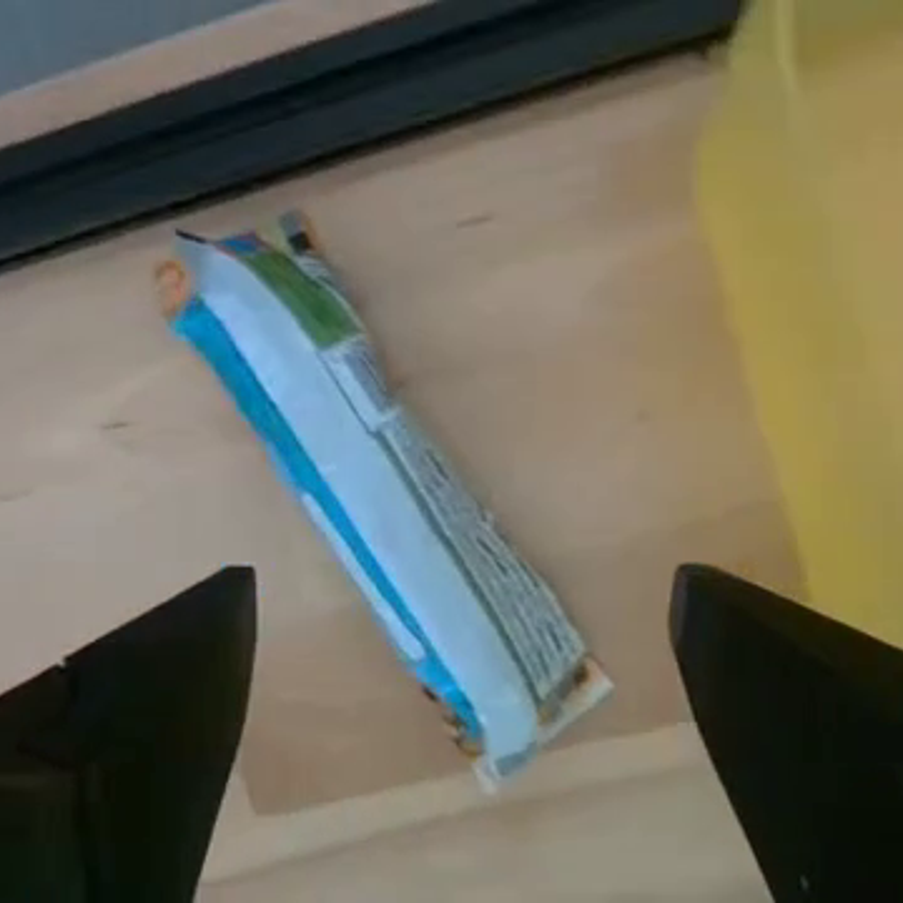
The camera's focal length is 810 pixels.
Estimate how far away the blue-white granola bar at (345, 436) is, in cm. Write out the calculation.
Real span ≈ 13.0 cm
Opposite edges: (213, 239), (548, 736)
Span in pixels = √((548 − 213)² + (736 − 239)²) = 599 px
Depth = focal length × real span / span in pixels = 810 × 13.0 / 599 = 17.6 cm
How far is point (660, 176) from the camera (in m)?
0.177
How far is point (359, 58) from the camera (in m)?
0.163
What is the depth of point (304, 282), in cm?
17.0
